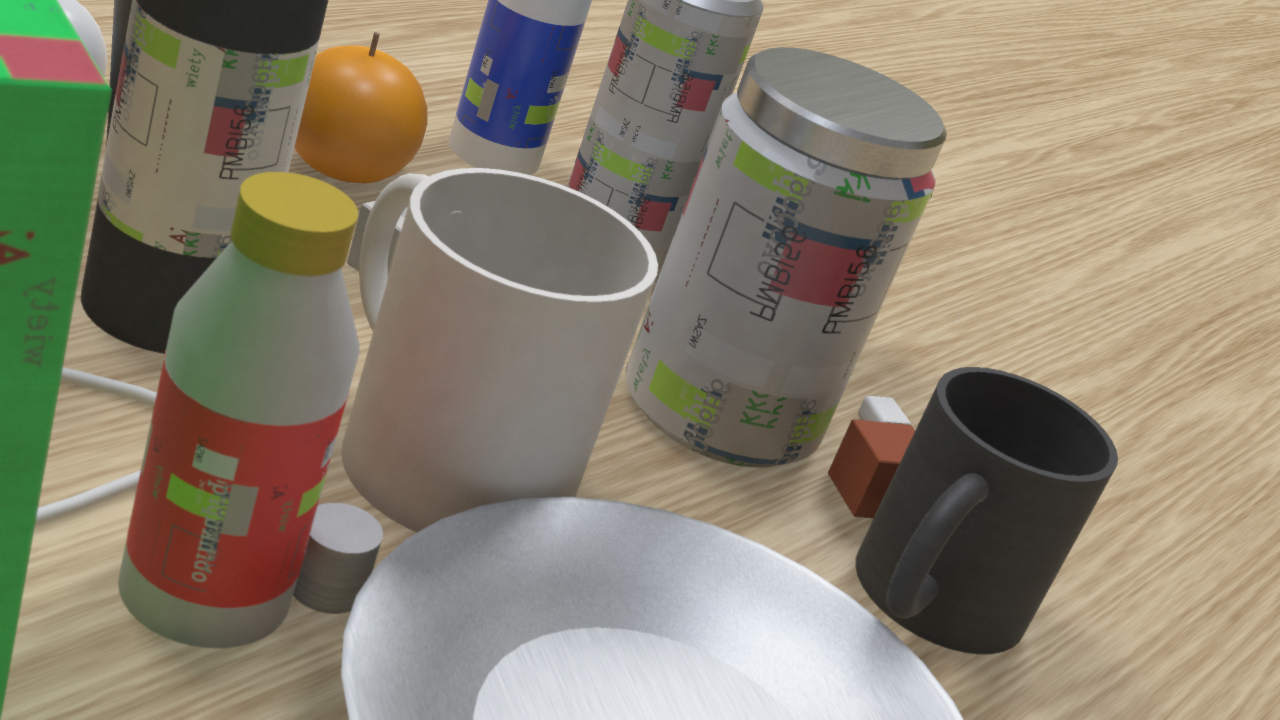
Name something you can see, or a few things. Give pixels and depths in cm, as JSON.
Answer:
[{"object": "jar", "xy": [783, 256], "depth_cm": 59.9}, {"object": "mug", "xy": [988, 509], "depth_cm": 56.5}]

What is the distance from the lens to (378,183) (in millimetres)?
753

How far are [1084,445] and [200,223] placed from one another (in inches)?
12.20

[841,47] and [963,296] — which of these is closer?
[963,296]

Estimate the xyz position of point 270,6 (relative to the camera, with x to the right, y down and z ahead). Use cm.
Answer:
(-11.4, -10.9, 53.5)

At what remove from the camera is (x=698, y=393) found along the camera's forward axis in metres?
0.631

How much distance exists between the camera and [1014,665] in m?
0.595

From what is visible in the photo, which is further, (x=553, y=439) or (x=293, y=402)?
(x=553, y=439)

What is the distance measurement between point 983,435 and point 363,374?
22.3 centimetres

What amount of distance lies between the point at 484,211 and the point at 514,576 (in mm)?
126

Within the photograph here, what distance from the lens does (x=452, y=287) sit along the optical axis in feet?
1.688

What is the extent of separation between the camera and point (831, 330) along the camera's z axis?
0.617 meters

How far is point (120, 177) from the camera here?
1.864ft

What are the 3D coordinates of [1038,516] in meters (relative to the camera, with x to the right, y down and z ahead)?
(0.130, 0.051, 0.564)

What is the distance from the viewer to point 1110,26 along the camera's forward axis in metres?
1.396

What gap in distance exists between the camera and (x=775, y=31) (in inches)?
43.71

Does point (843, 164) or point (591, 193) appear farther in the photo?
point (591, 193)

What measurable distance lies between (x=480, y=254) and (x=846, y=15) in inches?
26.22
